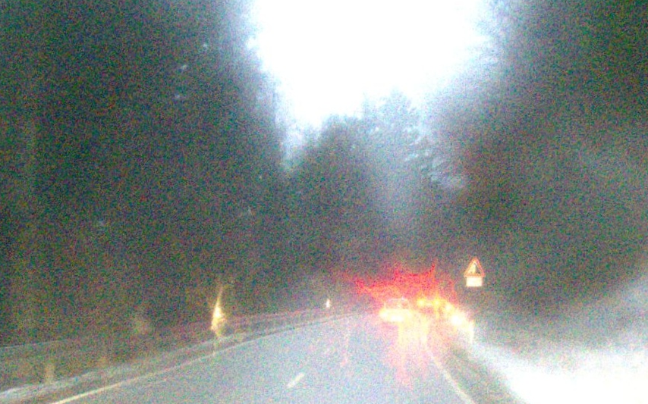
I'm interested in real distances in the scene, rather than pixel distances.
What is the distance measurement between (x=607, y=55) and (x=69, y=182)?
37.9m

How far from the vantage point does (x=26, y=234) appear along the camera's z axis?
24.9 meters

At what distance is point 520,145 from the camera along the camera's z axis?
4515 centimetres

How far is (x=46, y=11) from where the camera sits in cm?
2567

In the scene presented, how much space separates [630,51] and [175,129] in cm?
2542

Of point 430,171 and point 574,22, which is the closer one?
point 574,22

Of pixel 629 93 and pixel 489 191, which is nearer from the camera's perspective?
pixel 629 93

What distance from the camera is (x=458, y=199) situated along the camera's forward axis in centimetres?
4540

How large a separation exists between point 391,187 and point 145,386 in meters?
26.4

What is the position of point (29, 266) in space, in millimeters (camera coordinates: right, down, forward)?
(-5902, 1239, 24813)

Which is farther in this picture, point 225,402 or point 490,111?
point 490,111

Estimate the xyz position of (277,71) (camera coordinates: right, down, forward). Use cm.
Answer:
(-183, -490, 4927)

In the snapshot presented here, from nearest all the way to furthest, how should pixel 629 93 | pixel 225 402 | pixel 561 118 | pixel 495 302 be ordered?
pixel 225 402
pixel 629 93
pixel 561 118
pixel 495 302

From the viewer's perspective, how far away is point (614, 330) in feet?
68.5

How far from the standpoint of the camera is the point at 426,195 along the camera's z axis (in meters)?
45.5

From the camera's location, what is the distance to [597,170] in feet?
111

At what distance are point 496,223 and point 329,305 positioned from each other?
116ft

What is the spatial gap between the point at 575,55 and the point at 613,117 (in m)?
3.13

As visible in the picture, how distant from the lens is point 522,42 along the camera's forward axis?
118 ft

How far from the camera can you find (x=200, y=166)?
4839cm

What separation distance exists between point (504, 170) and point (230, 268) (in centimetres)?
2146

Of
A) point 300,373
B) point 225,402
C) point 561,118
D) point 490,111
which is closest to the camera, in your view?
point 225,402

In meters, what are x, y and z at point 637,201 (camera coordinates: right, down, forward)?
(7.19, -0.02, 27.94)
